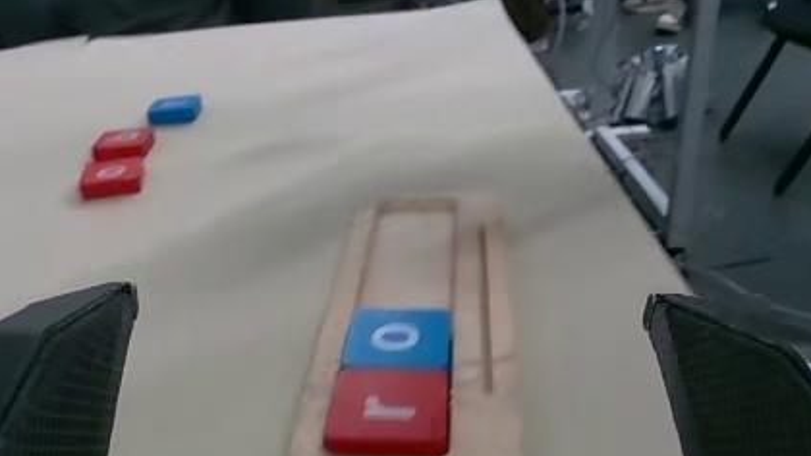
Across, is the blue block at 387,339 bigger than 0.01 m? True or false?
True.
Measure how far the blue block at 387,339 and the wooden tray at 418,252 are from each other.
0.062 m.
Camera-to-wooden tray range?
0.276 m.
